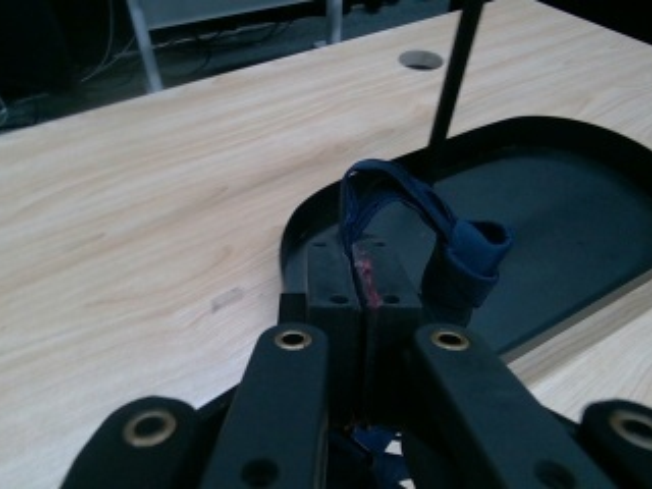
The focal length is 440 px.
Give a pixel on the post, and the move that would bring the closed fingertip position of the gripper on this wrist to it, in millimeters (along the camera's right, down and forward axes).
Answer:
(455,86), offset (79, -108, 172)

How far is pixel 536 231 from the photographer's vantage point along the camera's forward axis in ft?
1.048

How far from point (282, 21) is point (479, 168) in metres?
1.967

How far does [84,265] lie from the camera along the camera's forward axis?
0.290m

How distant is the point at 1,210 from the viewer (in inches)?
12.71

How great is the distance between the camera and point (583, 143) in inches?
14.54

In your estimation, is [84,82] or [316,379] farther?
[84,82]

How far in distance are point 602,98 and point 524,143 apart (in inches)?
5.47

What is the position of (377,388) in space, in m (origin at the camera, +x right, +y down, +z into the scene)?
(0.010, 0.027, 0.083)

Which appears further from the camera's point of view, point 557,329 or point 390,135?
point 390,135

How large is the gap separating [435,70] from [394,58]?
4.9 cm

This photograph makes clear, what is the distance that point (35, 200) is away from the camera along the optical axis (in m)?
0.331

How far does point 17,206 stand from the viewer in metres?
0.326

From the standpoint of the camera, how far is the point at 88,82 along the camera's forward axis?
5.499 feet

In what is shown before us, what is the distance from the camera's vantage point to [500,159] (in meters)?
0.373

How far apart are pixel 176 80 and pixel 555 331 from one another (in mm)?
1762

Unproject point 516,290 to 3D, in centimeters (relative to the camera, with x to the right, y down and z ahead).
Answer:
(12.0, 2.9, 28.5)

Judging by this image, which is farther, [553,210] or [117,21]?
[117,21]
